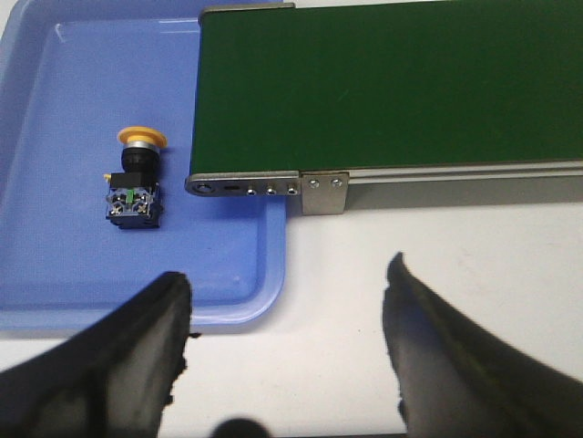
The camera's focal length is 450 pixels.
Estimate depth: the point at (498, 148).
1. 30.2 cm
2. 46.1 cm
1.
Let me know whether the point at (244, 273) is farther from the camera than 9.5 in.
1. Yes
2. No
1.
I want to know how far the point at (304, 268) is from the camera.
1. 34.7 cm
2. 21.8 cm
1.
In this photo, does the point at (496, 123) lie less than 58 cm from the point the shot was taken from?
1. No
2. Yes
2.
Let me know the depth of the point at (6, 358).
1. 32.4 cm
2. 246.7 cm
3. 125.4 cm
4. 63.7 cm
1.
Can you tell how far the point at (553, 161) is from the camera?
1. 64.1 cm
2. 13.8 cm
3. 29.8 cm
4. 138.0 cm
3.
